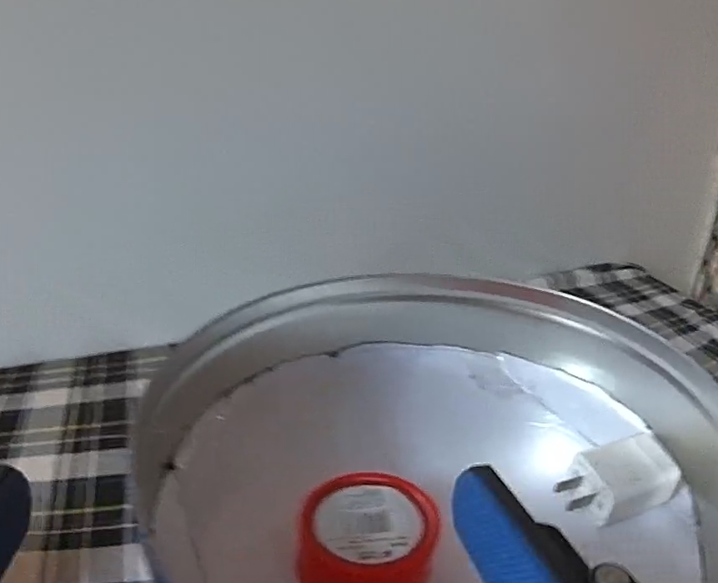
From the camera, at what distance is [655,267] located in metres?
0.578

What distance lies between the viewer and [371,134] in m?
0.365

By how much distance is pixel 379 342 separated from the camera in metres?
0.322

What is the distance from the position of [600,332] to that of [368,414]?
0.473ft

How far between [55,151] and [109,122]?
0.134 ft

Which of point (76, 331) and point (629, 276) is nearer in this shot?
point (76, 331)

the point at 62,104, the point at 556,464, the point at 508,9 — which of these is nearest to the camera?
the point at 556,464

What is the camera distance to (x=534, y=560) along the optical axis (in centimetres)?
7.8

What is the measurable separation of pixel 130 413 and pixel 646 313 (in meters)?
0.449

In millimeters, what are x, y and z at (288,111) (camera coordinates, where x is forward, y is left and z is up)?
(335, 44, 124)

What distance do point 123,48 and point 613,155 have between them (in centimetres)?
46.3

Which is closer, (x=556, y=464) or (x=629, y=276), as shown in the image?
(x=556, y=464)

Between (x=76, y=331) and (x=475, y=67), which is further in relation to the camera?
(x=475, y=67)

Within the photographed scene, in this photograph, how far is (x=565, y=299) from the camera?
28.8 centimetres

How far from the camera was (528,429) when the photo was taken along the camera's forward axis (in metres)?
0.268

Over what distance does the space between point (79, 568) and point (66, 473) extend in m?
0.067

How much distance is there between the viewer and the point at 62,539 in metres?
0.179

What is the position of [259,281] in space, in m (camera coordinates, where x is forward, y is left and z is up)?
(0.369, 0.072, 0.007)

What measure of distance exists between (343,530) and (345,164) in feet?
0.866

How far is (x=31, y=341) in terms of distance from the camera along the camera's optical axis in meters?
0.309

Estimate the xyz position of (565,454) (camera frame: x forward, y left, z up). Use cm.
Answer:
(24.6, -11.3, -8.2)

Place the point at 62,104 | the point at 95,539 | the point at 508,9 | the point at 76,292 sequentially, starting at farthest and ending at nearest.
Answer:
1. the point at 508,9
2. the point at 76,292
3. the point at 62,104
4. the point at 95,539

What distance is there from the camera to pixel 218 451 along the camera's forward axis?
22.8 cm
